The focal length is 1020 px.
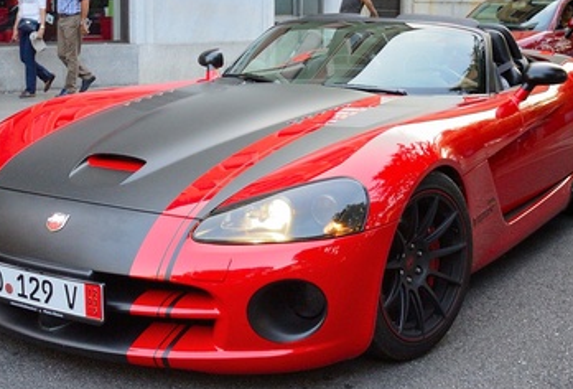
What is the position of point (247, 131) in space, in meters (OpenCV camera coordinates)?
(-0.15, -0.24, 3.84)

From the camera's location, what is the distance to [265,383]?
132 inches

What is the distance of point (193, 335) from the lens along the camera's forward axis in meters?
3.18

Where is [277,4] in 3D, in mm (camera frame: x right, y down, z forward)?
(-166, -3428, 18323)

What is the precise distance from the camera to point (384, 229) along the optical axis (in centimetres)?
330

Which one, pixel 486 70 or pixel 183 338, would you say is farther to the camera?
pixel 486 70

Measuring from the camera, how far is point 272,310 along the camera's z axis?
320 cm

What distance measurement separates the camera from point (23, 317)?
3391mm

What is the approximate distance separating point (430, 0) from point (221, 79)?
17117mm

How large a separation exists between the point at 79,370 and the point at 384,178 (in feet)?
3.94

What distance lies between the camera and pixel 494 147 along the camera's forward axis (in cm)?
429

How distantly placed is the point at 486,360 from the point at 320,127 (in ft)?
3.40

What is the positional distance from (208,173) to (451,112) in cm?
122

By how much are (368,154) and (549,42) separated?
399 inches

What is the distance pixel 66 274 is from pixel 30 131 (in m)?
1.06

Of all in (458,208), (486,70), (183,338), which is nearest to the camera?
(183,338)

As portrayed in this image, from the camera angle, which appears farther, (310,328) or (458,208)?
(458,208)

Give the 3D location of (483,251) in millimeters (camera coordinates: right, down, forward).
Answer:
(793, 229, 4182)

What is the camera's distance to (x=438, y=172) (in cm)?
377

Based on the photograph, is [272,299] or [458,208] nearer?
[272,299]

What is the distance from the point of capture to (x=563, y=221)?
6.02m

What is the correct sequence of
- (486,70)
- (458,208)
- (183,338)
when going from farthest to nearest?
(486,70) → (458,208) → (183,338)

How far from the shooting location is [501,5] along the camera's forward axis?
14.6 meters
